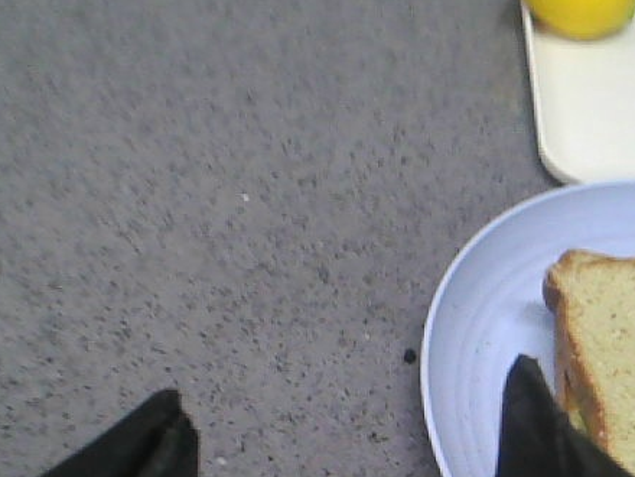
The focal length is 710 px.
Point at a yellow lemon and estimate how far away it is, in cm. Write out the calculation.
Location: (582, 3)
Edges: (527, 5), (634, 5)
Span in pixels = 634 - 527 = 107 px
True span ~ 6.2 cm
Distance from the camera = focal length * true span / span in pixels = 710 * 6.2 / 107 = 41.1 cm
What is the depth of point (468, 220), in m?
0.34
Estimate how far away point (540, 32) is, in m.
0.45
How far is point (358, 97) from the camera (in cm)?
40.1
